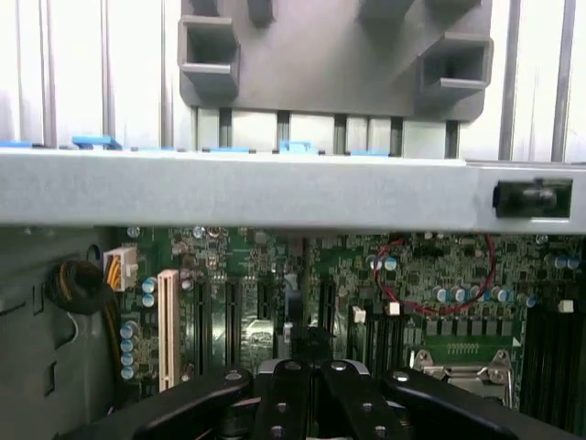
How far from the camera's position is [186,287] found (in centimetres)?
22.5

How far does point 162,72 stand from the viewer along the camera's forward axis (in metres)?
0.24

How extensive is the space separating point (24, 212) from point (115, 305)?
6.58 inches

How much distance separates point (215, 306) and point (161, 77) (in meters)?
0.16

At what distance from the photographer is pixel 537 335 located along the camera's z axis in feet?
0.80

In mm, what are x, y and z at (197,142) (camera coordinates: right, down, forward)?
(-65, -56, 246)

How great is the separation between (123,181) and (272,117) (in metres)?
0.18

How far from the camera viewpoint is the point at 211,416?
0.09m

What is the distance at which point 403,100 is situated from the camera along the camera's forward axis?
24.5 cm

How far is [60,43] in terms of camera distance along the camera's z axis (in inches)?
9.29

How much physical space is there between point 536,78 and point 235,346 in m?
0.28

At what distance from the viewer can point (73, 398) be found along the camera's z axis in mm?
198

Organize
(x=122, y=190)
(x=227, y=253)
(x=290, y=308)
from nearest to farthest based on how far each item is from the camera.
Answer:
(x=122, y=190) < (x=290, y=308) < (x=227, y=253)

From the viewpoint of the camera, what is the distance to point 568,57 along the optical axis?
10.04 inches

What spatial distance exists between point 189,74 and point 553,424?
0.34m

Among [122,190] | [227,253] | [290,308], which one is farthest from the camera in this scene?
[227,253]

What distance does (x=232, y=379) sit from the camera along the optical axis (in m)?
0.10

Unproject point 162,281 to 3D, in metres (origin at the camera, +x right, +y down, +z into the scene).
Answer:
(-0.080, 0.036, 0.223)

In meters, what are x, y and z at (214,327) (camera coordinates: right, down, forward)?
(-0.051, 0.068, 0.238)

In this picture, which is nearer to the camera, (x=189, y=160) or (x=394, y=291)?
(x=189, y=160)

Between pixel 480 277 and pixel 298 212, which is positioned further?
pixel 480 277

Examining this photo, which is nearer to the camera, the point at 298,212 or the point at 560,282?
the point at 298,212

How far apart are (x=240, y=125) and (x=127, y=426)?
0.665ft
